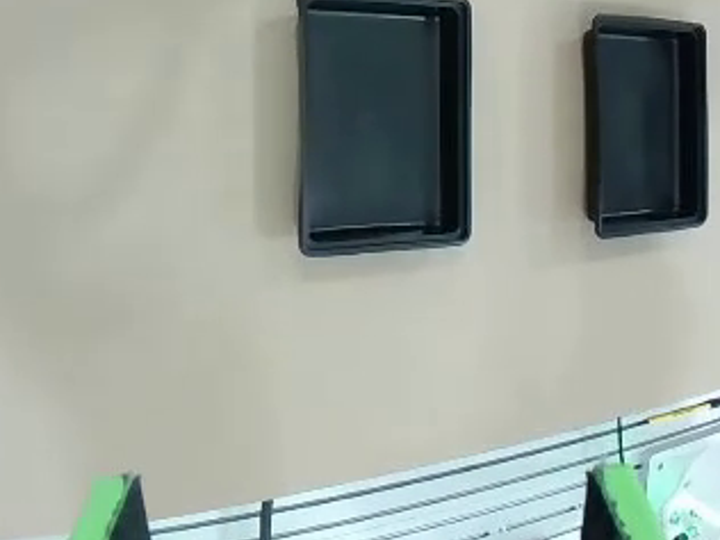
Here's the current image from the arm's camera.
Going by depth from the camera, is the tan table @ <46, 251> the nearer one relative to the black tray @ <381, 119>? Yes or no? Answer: Yes
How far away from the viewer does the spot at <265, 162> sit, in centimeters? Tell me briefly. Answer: The camera sees the spot at <265, 162> at a depth of 58.3 cm.
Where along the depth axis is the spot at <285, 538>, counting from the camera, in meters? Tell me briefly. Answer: Seen from the camera, the spot at <285, 538> lies at a depth of 0.800 m.
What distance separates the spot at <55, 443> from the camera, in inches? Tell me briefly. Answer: Along the camera's viewing axis, the spot at <55, 443> is 21.9 in out.
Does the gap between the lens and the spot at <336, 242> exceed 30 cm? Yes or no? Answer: Yes
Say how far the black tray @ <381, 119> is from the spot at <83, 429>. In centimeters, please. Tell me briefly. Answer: The spot at <83, 429> lies at a distance from the black tray @ <381, 119> of about 31.8 cm.
